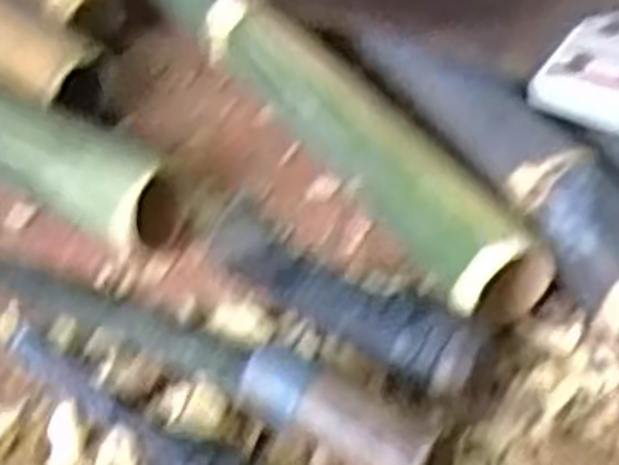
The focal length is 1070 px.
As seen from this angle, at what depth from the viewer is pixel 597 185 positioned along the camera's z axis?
57.2cm

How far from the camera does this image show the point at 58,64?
0.698m

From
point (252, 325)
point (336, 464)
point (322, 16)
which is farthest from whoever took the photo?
point (322, 16)

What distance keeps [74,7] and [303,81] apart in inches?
7.87

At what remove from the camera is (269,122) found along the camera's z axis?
0.713 m

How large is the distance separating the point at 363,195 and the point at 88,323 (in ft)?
0.566

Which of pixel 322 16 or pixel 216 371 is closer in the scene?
pixel 216 371

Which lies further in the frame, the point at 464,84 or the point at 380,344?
the point at 464,84

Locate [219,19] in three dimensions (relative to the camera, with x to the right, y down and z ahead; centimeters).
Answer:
(-6.1, -14.5, 72.3)

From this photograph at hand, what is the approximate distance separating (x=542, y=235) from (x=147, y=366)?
0.733 ft

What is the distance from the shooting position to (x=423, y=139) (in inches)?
25.05

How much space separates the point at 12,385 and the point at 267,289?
5.90 inches

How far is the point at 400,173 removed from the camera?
1.974ft

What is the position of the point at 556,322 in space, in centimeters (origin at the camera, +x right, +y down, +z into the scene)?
(13.3, 4.8, 59.0)

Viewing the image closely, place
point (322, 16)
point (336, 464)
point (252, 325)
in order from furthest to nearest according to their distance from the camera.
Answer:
point (322, 16), point (252, 325), point (336, 464)

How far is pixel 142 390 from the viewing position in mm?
578

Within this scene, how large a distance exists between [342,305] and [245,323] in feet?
0.186

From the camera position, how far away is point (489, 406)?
0.563m

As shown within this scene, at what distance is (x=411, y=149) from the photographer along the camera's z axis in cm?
62.1

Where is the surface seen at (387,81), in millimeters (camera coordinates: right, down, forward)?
(50, -98, 690)

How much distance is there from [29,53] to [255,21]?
6.21 inches

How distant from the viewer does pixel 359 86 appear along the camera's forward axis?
660 millimetres

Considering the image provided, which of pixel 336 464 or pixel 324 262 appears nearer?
pixel 336 464
